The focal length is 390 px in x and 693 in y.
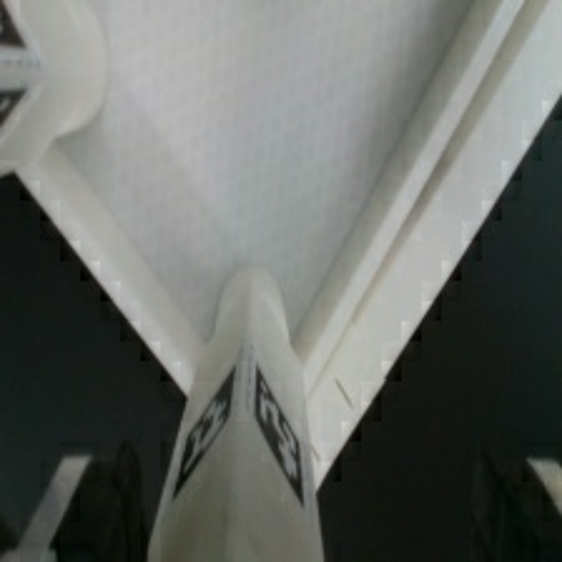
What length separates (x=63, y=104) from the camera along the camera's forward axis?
0.445 ft

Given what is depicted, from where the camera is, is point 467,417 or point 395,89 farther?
point 467,417

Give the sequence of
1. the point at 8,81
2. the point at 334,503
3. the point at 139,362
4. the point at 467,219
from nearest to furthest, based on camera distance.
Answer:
the point at 8,81 → the point at 467,219 → the point at 139,362 → the point at 334,503

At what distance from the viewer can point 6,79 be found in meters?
0.10

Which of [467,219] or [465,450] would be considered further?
[465,450]

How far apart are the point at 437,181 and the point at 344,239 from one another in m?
0.04

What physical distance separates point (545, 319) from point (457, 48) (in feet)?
0.33

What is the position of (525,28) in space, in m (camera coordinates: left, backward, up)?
(-0.098, -0.161, 0.057)

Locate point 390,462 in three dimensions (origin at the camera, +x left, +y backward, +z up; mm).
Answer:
(-57, -217, -57)

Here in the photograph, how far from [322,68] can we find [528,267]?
0.12 meters

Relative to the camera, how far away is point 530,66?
162 mm

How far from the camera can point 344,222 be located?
19.2cm

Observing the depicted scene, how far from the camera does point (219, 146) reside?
181mm

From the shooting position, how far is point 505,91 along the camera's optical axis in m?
0.16

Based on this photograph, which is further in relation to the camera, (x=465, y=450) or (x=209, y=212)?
(x=465, y=450)

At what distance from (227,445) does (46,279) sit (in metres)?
0.14

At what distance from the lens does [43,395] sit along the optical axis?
0.19 metres

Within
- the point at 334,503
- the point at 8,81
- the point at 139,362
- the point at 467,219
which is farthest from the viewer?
the point at 334,503

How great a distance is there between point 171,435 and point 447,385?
0.15 meters

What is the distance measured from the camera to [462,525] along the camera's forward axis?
0.23 m

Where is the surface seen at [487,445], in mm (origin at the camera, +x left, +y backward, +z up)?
(-113, -221, -53)

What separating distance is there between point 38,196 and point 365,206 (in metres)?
0.14

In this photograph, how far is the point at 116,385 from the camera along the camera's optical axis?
7.68 inches
